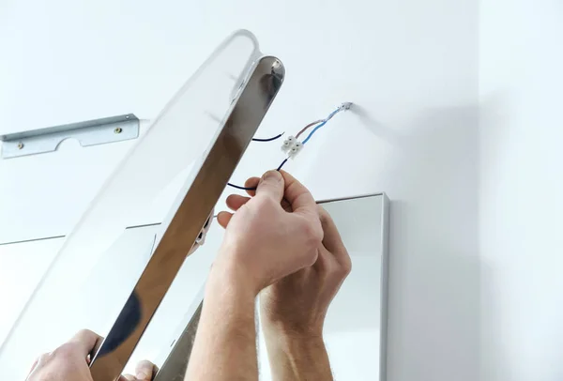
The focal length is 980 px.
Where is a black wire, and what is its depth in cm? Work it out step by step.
Pixel: (254, 188)
Endpoints: (229, 186), (286, 161)
Span in the image = sqrt((286 - 229)^2 + (186 - 161)^2) = 62 px
True span ≈ 6.5 cm
Distance from the camera = focal length * true span / span in the image = 980 * 6.5 / 62 = 102.7 cm
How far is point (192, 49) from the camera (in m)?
1.325
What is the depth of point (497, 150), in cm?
105.5
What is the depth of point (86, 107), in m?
1.396
